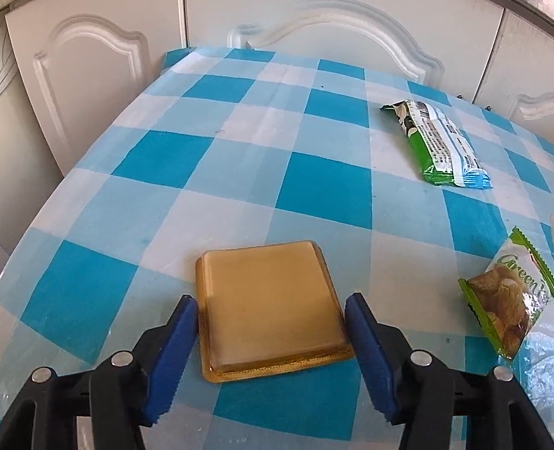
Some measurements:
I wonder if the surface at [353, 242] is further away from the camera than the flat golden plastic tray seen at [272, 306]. yes
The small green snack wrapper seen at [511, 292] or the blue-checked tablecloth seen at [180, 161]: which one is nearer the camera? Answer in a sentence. Of the blue-checked tablecloth seen at [180, 161] and the small green snack wrapper seen at [511, 292], the one nearer the lens is the small green snack wrapper.
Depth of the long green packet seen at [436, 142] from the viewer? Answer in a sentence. Looking through the camera, the long green packet seen at [436, 142] is about 20.9 centimetres away.
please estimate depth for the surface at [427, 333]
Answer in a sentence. The surface at [427, 333] lies at roughly 12.5 centimetres from the camera.
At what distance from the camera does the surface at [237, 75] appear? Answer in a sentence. The surface at [237, 75] appears at a camera distance of 28.0 centimetres.
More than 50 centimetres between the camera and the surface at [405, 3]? no
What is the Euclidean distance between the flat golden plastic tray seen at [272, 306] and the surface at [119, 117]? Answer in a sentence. The surface at [119, 117] lies at a distance from the flat golden plastic tray seen at [272, 306] of about 21.4 centimetres.
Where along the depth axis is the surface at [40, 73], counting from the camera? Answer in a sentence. The surface at [40, 73] has a depth from the camera of 37.1 centimetres.
